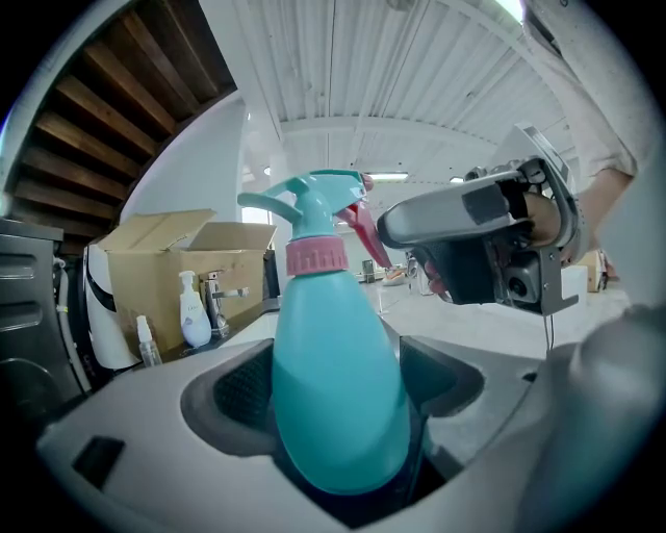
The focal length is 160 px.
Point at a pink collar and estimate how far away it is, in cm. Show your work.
Location: (314, 255)
Edge pixels: (313, 236), (318, 271)
Apparent span = sqrt((318 - 313)^2 + (271 - 236)^2) = 35 px
True span ≈ 2.2 cm
Depth = focal length * true span / apparent span = 160 * 2.2 / 35 = 10.1 cm
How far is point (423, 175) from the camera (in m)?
3.146
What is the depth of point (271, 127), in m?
1.345
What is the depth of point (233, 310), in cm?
53.5
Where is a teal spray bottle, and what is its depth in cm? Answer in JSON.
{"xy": [338, 386], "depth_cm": 7.0}
